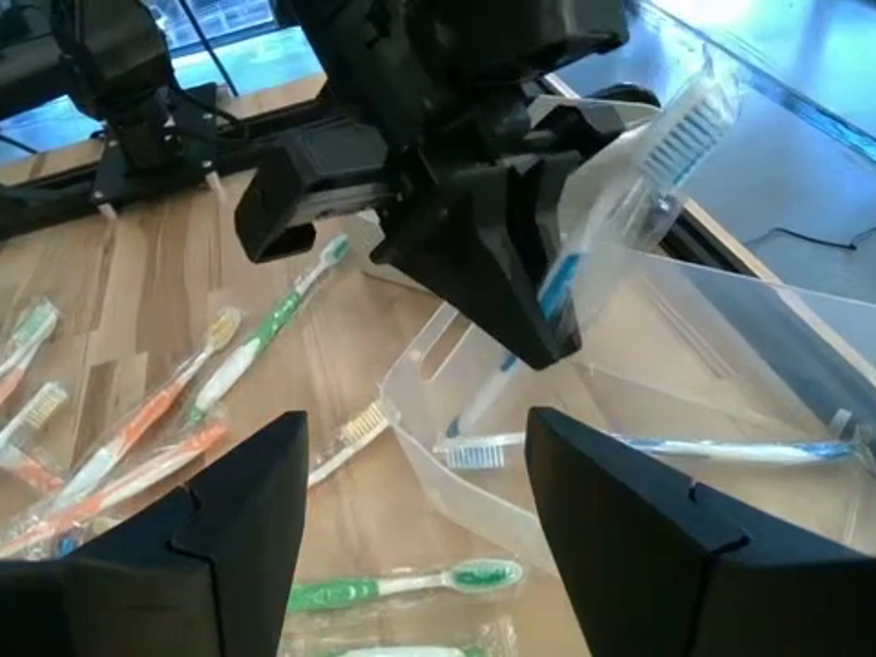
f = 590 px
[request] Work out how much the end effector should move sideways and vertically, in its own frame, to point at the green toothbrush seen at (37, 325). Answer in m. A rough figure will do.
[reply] 0.26 metres to the left, 0.10 metres down
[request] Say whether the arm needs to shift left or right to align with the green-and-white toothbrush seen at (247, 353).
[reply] left
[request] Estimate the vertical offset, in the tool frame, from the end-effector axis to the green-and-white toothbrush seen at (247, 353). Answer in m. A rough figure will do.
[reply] 0.10 metres down
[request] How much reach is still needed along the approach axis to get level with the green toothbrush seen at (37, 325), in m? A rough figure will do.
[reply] about 0.32 metres
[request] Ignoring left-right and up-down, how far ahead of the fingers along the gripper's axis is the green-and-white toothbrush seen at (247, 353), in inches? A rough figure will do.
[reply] about 11 inches
